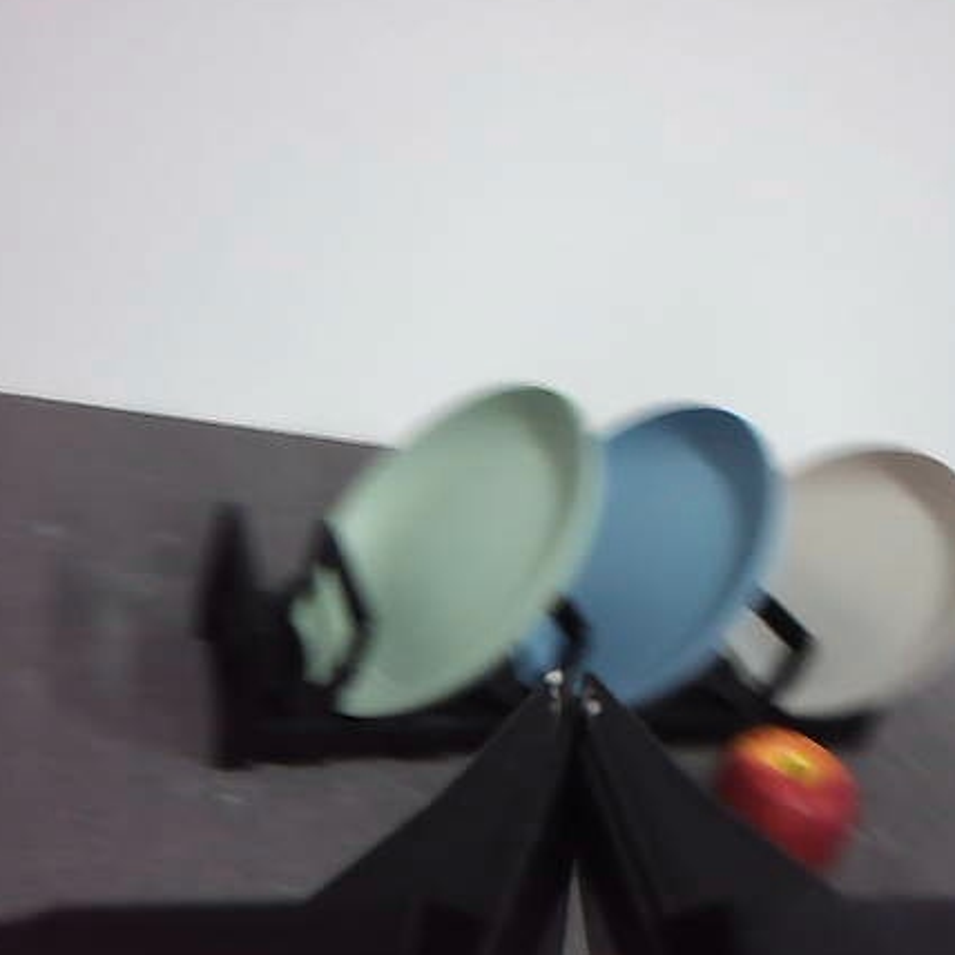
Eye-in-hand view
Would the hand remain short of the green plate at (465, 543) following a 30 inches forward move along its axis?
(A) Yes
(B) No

(B)

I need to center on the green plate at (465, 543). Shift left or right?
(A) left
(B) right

(A)

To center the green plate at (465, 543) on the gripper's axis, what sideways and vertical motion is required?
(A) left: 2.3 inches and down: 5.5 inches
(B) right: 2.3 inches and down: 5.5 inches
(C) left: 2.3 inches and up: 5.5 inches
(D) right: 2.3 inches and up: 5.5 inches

(A)

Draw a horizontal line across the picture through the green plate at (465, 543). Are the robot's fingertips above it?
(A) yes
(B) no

(B)

